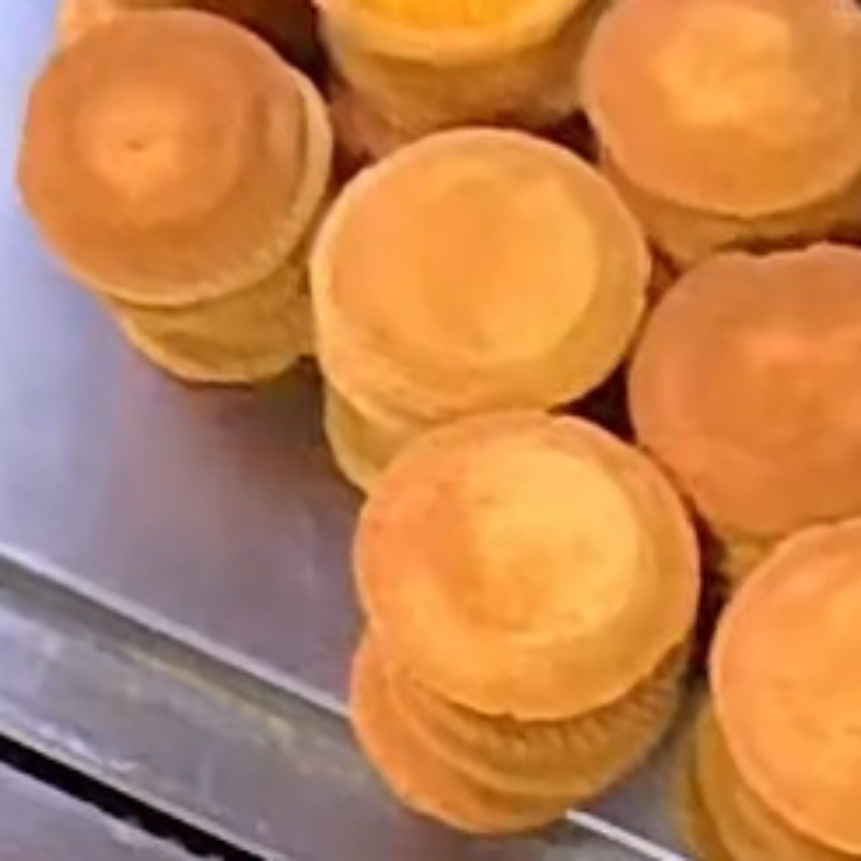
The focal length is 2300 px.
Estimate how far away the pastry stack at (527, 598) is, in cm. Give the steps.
Edge pixels: (522, 413), (519, 834)
Real span ≈ 9.7 cm
Span in the image = sqrt((522 - 519)^2 + (834 - 413)^2) = 421 px
Distance = focal length * real span / span in the image = 2300 * 9.7 / 421 = 53.0 cm
